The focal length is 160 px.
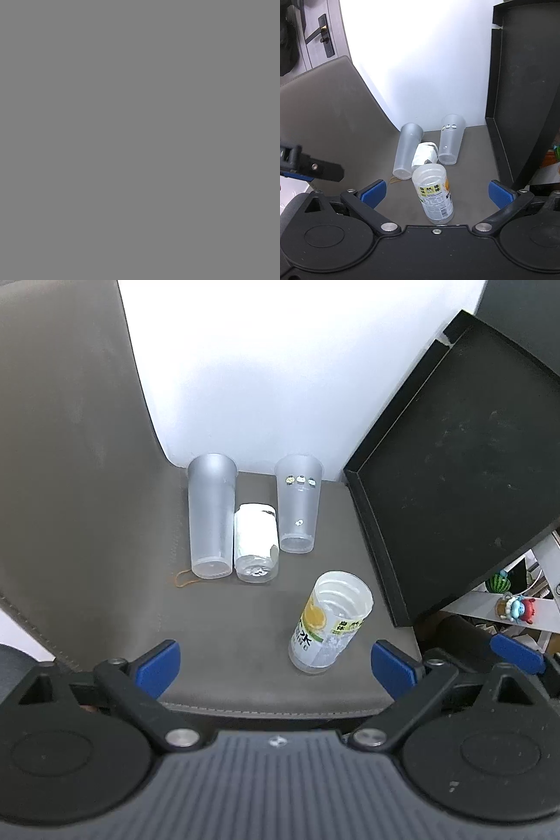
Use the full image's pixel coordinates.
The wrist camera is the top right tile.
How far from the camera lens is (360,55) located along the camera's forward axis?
20.89 inches

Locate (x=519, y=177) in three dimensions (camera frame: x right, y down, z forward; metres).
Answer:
(0.185, 0.070, 0.252)

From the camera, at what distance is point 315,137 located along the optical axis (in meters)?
0.347

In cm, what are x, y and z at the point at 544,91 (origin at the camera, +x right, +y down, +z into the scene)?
(21.1, -8.7, 20.4)

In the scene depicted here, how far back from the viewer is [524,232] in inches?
1.75

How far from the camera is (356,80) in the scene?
0.512 metres

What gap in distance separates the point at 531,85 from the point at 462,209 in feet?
1.015

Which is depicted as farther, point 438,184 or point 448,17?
point 448,17

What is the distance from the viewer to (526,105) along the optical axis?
284 mm

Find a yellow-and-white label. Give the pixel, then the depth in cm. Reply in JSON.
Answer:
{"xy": [435, 194], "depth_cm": 25.7}

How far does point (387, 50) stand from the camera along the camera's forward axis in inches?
19.75

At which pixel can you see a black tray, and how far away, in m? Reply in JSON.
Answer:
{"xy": [529, 97], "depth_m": 0.266}

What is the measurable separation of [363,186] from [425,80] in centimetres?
40.5

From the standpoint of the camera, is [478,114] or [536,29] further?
[478,114]

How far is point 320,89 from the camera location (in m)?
0.380

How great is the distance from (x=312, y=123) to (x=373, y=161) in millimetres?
230

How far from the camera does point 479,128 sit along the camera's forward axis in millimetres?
555

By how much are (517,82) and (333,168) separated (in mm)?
404

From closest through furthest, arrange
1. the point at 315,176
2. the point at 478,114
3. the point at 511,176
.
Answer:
the point at 315,176 < the point at 511,176 < the point at 478,114
